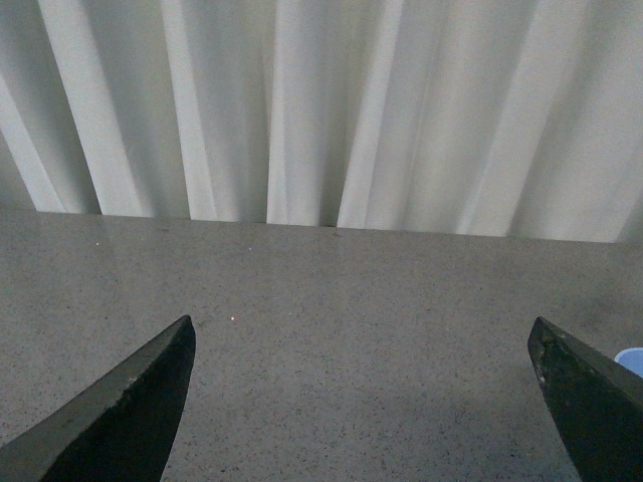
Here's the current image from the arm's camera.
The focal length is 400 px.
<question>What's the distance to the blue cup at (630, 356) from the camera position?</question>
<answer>32.5 cm</answer>
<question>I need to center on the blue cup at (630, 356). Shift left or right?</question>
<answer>right</answer>
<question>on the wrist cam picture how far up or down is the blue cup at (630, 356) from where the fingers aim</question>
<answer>down 17.1 cm</answer>
